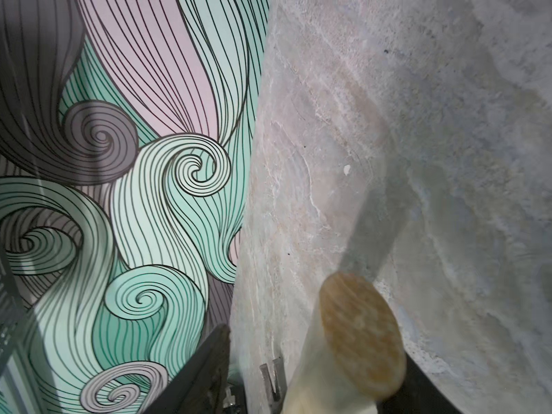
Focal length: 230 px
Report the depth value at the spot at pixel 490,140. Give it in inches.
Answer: roughly 4.1 in
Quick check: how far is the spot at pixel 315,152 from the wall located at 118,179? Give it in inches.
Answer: roughly 14.3 in
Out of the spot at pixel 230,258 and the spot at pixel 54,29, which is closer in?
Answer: the spot at pixel 54,29
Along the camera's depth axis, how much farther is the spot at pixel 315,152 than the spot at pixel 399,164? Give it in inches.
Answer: roughly 3.4 in
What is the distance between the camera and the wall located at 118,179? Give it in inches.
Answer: roughly 16.6 in
